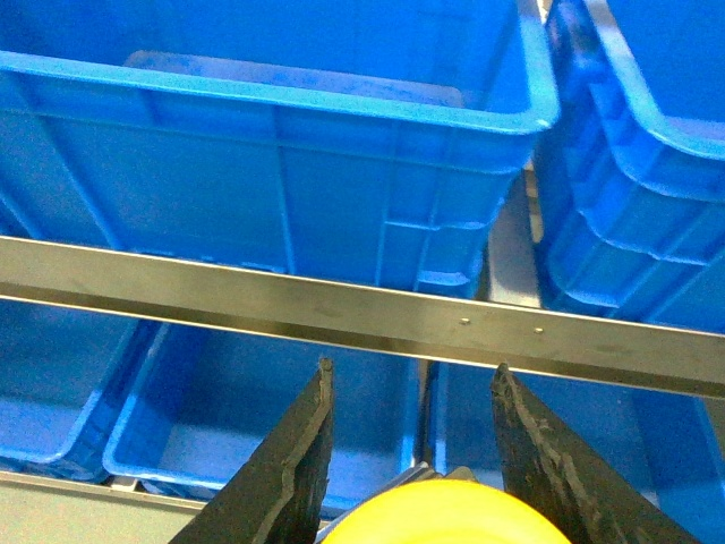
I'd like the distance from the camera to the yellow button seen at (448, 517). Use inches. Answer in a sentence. That's 2.4 inches.
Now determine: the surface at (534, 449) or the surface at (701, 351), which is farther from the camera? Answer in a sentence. The surface at (701, 351) sits farther back.
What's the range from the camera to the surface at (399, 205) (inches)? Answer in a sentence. The surface at (399, 205) sits about 10.8 inches away.
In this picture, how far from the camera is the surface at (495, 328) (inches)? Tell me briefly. 14.0 inches.
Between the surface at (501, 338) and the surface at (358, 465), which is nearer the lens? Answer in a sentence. It looks like the surface at (501, 338) is nearer.
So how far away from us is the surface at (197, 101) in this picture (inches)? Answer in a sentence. Its depth is about 9.0 inches.
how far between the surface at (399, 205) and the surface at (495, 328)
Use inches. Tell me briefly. Just about 5.5 inches.
